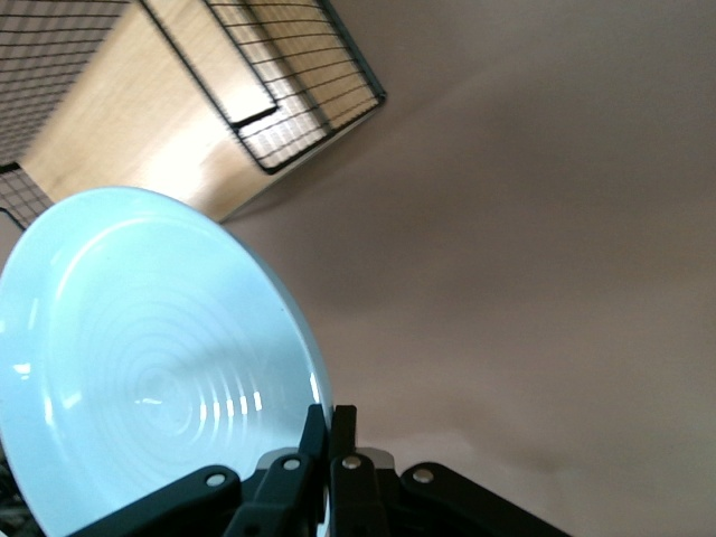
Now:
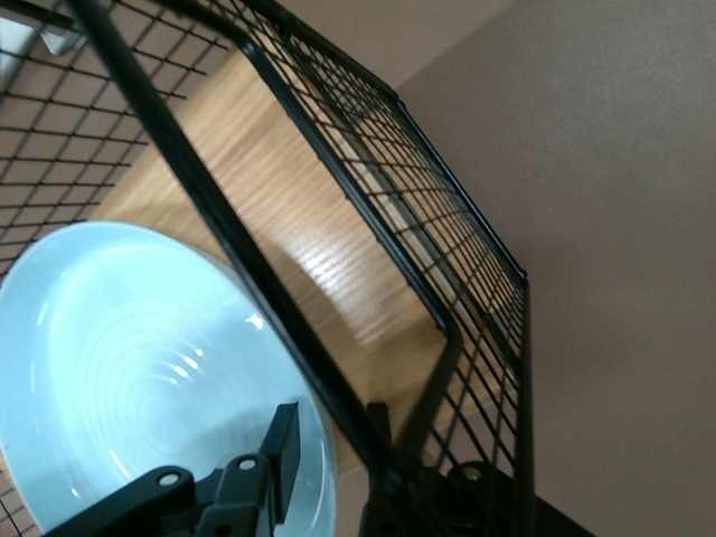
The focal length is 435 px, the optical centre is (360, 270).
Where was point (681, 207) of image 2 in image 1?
[476, 47]
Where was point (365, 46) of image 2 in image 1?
out of view
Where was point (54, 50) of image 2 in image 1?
out of view
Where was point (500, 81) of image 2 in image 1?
out of view
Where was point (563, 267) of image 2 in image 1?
[408, 88]
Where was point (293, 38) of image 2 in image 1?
out of view
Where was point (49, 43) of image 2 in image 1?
out of view
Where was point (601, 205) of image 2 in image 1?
[430, 44]
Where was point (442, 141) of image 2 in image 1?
out of view
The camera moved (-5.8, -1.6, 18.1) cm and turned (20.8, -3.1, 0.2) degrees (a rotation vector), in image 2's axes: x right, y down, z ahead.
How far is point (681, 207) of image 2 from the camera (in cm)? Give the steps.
Match in image 1: (476, 47)
Lens distortion: small
Corrected for the turn = (476, 47) rotated by (-20.8, 3.1, -0.2) degrees = (488, 219)
Parallax in x = 488 - 681 = -193 px
Pixels from centre = 488 - 360 = 128 px
Depth = (focal length * move right - pixels from centre * move ahead) / parallax = (435 * (-5.8) - 128 * 18.1) / (-193) = (-2523 - 2316.8) / (-193) = -4839.8 / (-193) = 25.1 cm
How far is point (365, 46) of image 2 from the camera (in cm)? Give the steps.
Match in image 1: out of view, so can't triangulate
Estimated depth ~ 29.1 cm
